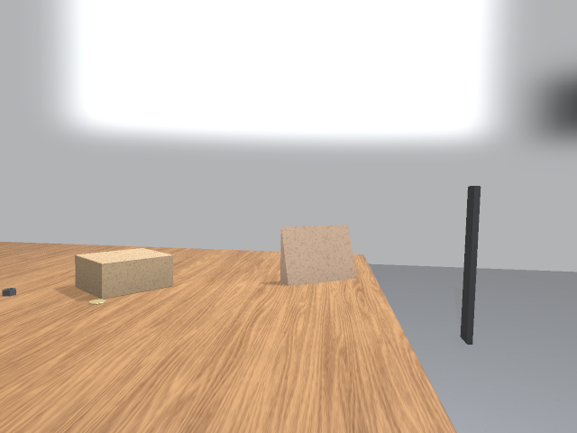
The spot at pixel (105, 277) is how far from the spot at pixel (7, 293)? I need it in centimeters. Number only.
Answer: 14.6
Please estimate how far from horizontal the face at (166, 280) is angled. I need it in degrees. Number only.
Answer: 90
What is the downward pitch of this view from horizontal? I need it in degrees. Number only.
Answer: 4
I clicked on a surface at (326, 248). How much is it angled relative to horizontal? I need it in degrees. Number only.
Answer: 73
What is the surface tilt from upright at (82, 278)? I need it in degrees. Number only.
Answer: 0
